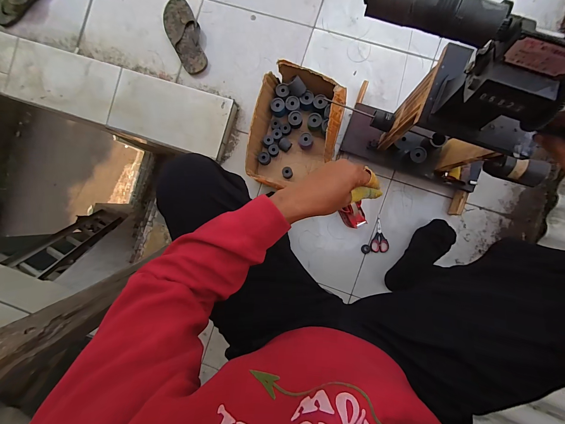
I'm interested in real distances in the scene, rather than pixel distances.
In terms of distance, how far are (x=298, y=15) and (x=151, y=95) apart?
55.8cm

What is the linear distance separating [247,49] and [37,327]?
960 millimetres

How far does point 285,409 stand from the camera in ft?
0.854

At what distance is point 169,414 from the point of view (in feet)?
0.640

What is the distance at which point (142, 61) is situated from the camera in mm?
921

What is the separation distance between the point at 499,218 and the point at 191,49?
1.146 metres

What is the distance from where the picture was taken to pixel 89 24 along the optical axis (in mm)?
951

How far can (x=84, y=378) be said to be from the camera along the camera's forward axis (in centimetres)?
22.4

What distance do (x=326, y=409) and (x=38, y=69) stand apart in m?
1.293

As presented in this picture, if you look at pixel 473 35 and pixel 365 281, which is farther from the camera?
pixel 365 281

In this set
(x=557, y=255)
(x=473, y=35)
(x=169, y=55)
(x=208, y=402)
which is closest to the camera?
(x=208, y=402)

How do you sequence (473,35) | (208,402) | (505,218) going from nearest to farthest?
(208,402), (473,35), (505,218)

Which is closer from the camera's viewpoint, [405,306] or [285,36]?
[405,306]

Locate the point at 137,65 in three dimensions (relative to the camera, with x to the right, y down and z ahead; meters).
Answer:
(-0.518, -0.522, 0.921)

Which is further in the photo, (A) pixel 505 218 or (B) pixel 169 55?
(B) pixel 169 55

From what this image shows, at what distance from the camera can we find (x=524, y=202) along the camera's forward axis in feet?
2.628

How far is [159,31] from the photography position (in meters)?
0.905

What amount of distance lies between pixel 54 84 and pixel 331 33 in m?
0.958

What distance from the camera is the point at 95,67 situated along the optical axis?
871 millimetres

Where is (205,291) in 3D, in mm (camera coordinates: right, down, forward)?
(-112, 115, 374)

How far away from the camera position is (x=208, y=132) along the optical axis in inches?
33.54

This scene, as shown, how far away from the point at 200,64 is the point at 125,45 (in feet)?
1.012

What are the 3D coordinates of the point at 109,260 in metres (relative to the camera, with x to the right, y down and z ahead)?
(-1.047, 0.294, 1.562)
